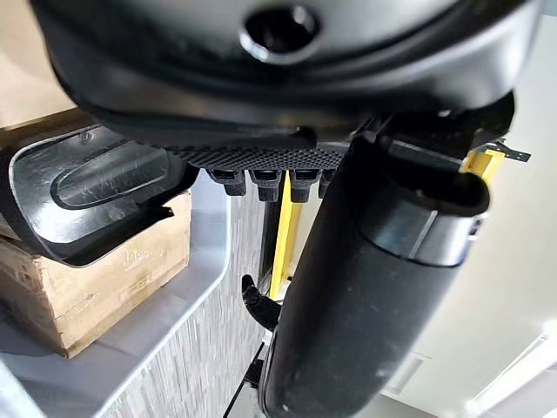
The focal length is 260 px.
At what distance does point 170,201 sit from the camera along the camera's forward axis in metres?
0.451

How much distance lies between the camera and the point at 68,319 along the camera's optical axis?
0.348 meters

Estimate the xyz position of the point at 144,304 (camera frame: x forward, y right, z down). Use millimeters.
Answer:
(447, -247, 143)

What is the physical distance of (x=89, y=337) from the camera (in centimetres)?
37.8

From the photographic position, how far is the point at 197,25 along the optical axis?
1.63 inches

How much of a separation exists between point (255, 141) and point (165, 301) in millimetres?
478

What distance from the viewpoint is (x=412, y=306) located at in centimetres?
6.3

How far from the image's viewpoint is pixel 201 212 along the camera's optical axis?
56.1 centimetres

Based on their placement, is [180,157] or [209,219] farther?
[209,219]

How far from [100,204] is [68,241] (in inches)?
2.12

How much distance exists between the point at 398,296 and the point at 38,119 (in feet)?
1.113

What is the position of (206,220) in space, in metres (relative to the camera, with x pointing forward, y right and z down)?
(0.568, -0.180, 0.002)

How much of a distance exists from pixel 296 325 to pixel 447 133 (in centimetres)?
6.2

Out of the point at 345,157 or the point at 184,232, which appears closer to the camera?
the point at 345,157

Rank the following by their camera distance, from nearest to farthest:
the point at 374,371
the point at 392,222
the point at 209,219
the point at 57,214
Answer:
the point at 392,222 < the point at 374,371 < the point at 57,214 < the point at 209,219

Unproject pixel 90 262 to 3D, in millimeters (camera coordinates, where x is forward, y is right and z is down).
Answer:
(307, -232, 50)

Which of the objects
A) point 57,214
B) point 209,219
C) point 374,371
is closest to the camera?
point 374,371

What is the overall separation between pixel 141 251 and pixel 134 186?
0.114 meters

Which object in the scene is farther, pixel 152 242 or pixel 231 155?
pixel 152 242

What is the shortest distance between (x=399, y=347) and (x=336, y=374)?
2.1cm

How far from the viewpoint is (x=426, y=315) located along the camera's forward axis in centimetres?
6.5

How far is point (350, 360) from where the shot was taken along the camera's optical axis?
0.075m

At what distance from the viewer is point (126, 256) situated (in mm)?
394
